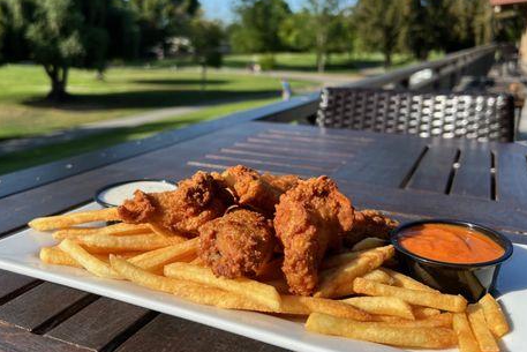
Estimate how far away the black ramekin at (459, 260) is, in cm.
29.5
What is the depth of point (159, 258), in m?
0.308
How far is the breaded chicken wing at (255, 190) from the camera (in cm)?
34.1
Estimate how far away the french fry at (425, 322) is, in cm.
26.5
